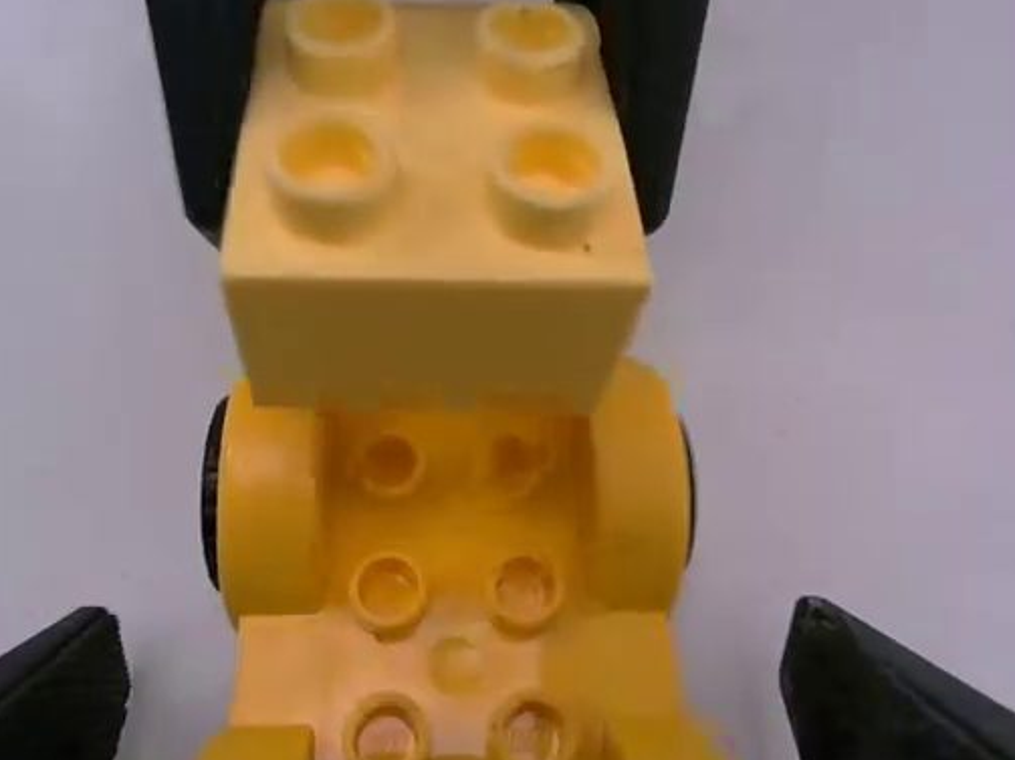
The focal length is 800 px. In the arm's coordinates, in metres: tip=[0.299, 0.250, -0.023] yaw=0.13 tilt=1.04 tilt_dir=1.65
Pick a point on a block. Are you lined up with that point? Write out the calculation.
Block: at (436, 242)
Going straight down, the gripper lands at: (452, 647)
Error right in the image ≈ -0.005 m
Error up in the image ≈ 0.018 m
Image right, in the arm's axes = (cos(yaw), sin(yaw)) = (cos(0.13), sin(0.13)) = (0.992, 0.130)
Image up, in the arm's axes = (-sin(yaw), cos(yaw)) = (-0.130, 0.992)
Move = error right · image right + error up · image up = -0.005 · (0.992, 0.130) + 0.018 · (-0.130, 0.992) = (-0.007, 0.017) m
New position = tip + move = (0.299, 0.250) + (-0.007, 0.017) = (0.292, 0.267) m
Distance to move = √((-0.007)² + 0.017²) = 0.018 m
Lined up (within 0.02 m)? 0.018 < 0.02, so yes
